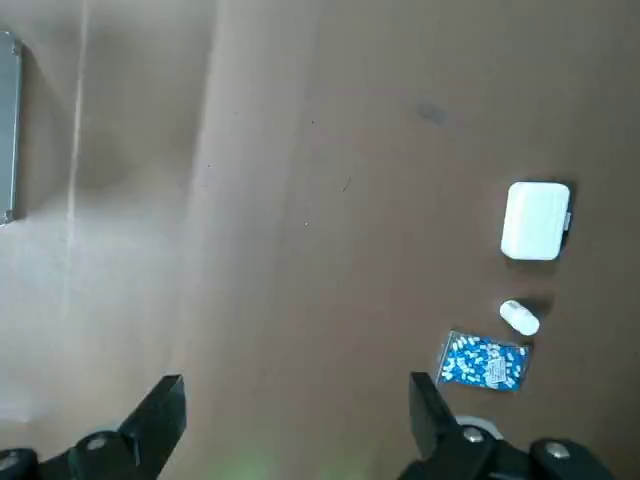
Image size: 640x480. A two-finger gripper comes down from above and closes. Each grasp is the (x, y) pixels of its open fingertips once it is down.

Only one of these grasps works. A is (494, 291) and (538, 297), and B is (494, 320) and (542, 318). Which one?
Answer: B

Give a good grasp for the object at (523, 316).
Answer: [[506, 329], [531, 303]]

